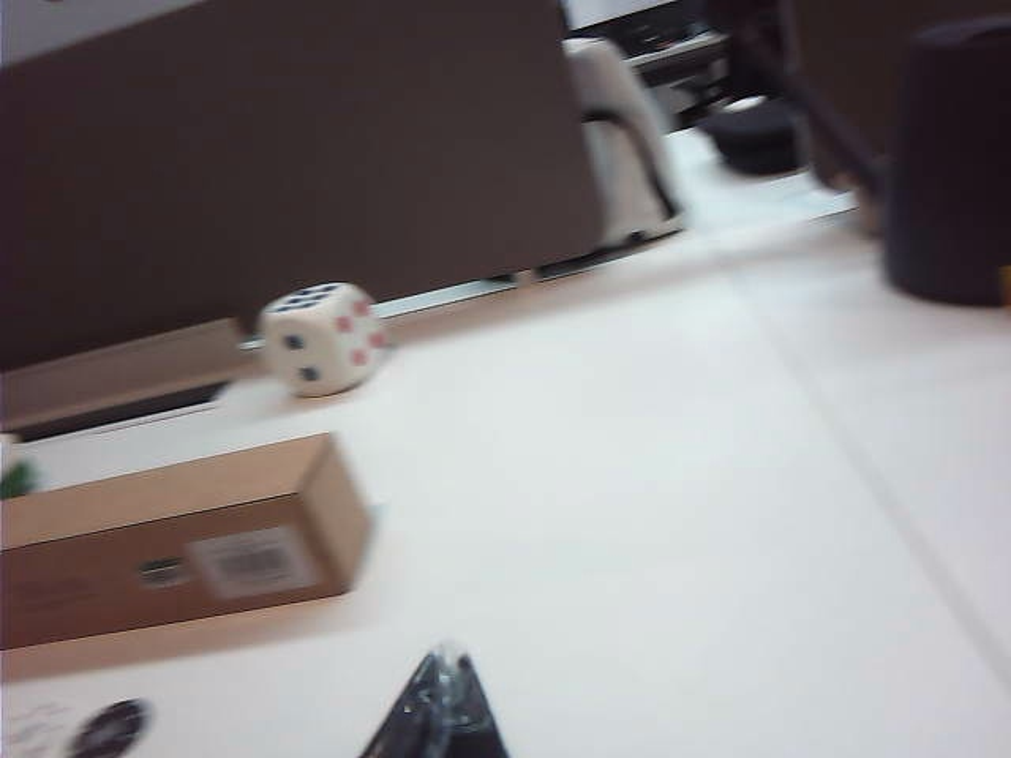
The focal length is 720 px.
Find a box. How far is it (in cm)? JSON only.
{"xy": [258, 528], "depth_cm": 37.3}
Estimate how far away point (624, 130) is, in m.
0.73
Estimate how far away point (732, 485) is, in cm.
38.0
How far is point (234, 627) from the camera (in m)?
0.39
